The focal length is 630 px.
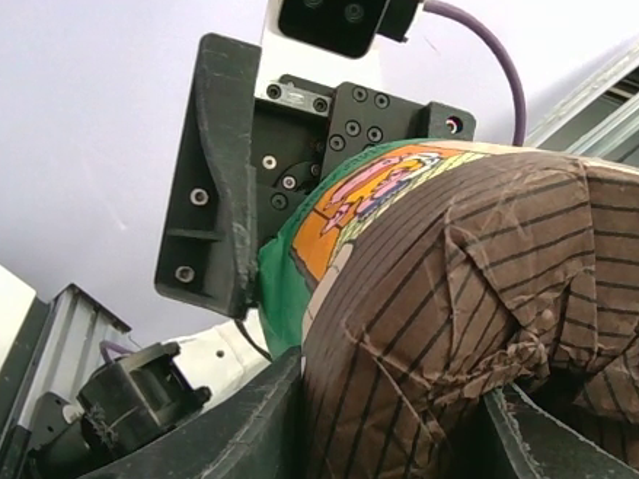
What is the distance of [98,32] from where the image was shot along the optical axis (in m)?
0.705

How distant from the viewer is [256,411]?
0.102 metres

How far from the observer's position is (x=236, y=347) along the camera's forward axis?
0.558 m

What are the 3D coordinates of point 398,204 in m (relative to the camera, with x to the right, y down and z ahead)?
(0.016, -0.007, 0.128)

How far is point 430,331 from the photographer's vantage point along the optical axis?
10.5 cm

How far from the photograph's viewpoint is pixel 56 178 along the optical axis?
75.3 centimetres

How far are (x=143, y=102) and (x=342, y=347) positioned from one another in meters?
0.679

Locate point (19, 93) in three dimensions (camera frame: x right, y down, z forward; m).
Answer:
(-0.305, -0.148, 0.714)

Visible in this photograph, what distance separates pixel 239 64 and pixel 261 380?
163 mm

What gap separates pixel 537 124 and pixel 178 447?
33.98 inches

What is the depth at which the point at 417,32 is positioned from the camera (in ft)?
2.526

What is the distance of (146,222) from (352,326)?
715 mm

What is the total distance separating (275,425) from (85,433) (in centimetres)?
48.0

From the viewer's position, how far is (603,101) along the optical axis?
3.120ft

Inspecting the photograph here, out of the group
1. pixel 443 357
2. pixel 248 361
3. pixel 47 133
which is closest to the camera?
pixel 443 357

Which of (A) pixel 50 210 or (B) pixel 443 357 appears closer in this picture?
(B) pixel 443 357

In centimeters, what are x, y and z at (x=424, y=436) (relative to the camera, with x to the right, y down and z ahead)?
(1.8, 3.4, 10.6)

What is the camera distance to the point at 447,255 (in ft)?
0.350

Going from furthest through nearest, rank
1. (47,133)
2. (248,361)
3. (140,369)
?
(47,133)
(248,361)
(140,369)

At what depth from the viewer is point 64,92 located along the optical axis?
28.41 inches

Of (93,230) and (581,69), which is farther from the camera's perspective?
(581,69)

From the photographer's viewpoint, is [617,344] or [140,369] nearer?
[617,344]
